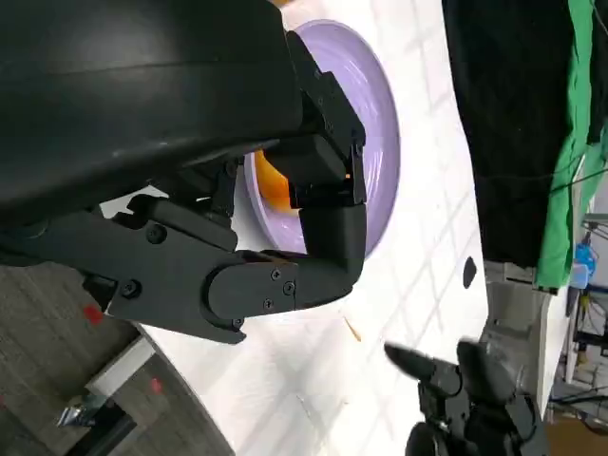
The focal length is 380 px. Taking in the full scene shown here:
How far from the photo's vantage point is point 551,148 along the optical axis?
802 millimetres

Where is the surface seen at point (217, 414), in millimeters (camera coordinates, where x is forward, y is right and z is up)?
(274, -68, -137)

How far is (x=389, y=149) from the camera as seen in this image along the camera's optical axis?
37.3 cm

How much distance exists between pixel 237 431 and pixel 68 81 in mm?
299

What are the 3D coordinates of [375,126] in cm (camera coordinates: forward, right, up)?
(36.4, 6.5, 10.0)

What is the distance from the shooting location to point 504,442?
24.6 centimetres

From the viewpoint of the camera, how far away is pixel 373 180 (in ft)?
1.211

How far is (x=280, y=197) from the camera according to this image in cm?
27.5

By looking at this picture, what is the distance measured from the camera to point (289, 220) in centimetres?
29.6

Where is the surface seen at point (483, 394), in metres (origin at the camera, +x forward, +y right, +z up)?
(0.252, 0.118, -0.113)

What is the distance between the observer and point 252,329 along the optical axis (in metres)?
0.291

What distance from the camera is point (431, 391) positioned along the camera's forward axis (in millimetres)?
268

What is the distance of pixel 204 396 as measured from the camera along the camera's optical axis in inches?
10.34

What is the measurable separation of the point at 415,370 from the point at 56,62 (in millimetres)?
270
